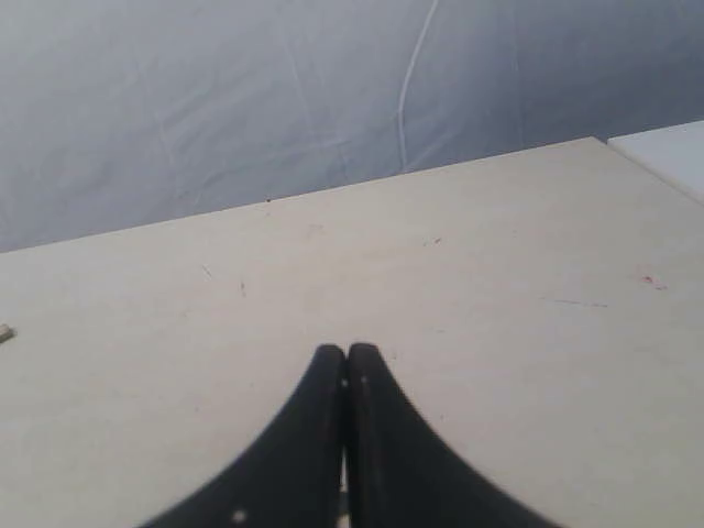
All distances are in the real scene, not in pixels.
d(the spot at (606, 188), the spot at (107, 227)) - 71.5 centimeters.
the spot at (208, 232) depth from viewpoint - 66.3 centimeters.
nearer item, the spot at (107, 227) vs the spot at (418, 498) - The spot at (418, 498).
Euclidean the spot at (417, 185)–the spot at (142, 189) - 43.0 centimeters.
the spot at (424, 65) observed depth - 79.4 centimeters.
